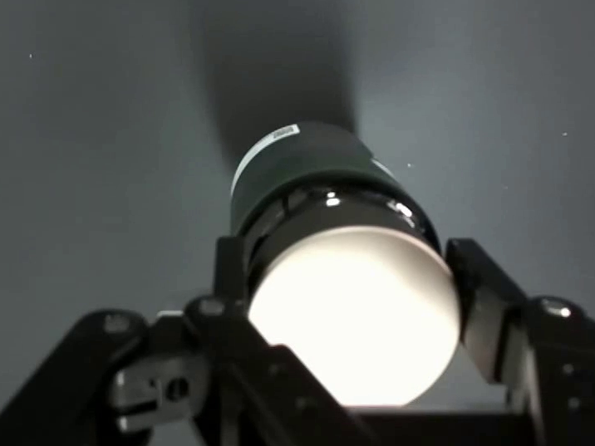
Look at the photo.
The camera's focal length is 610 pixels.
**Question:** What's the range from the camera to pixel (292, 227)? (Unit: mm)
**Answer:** 153 millimetres

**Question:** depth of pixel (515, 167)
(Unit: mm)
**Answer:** 303 millimetres

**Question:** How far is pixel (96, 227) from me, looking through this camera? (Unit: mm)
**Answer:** 311 millimetres

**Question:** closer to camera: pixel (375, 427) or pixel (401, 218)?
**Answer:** Pixel (375, 427)

